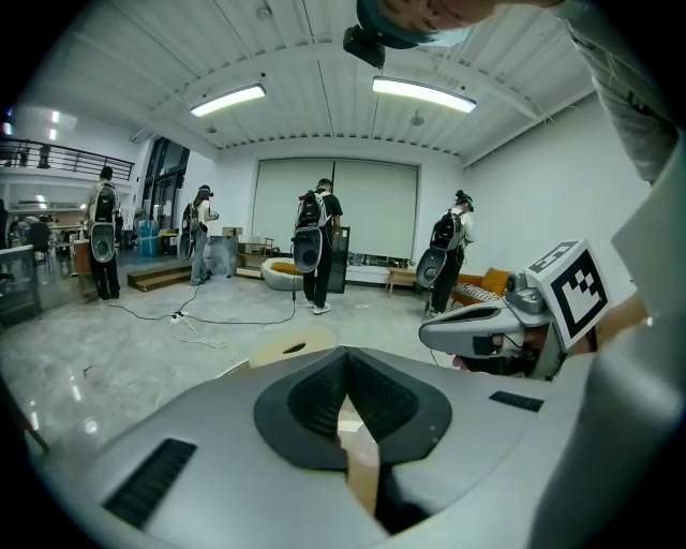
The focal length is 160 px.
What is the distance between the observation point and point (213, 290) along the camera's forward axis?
80.75 inches

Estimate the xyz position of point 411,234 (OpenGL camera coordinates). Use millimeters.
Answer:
(1476, 801, -3299)

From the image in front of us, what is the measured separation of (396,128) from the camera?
2.29m

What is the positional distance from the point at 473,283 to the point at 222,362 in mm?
3461

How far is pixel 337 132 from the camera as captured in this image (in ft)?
8.92

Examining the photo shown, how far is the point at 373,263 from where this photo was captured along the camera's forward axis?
3.50m

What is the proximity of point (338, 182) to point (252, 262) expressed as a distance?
8.578 feet

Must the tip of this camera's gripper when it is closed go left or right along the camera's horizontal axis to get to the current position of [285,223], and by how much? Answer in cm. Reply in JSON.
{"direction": "left", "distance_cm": 135.4}

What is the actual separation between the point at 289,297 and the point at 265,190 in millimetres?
2886

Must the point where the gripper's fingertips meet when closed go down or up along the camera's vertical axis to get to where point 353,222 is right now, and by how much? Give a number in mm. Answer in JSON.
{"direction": "up", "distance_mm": 1106}

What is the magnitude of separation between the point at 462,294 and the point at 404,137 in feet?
10.13

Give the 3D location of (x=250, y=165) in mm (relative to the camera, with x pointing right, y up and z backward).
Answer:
(-2270, 2591, -3221)

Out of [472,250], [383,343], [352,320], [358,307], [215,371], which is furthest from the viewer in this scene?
[472,250]

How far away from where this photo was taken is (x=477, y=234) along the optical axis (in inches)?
108.75

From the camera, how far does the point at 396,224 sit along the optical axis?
10.837ft

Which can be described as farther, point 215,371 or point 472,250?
point 472,250

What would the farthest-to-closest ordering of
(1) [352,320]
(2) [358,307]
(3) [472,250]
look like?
(3) [472,250] → (2) [358,307] → (1) [352,320]

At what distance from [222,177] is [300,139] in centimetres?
229.8

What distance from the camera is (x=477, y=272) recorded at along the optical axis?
8.871 feet

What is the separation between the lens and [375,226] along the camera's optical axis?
335.8 cm

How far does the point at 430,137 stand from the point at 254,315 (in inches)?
158.96

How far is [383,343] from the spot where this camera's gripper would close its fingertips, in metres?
1.54

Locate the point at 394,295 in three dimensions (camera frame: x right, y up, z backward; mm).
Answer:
(987, -462, -2961)

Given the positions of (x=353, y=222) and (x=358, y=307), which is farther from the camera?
(x=353, y=222)

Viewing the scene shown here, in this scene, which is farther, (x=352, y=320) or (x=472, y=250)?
(x=472, y=250)

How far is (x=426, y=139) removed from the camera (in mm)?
2403

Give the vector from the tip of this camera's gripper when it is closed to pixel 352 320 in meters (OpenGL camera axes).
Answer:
(0.101, -0.529, -1.754)
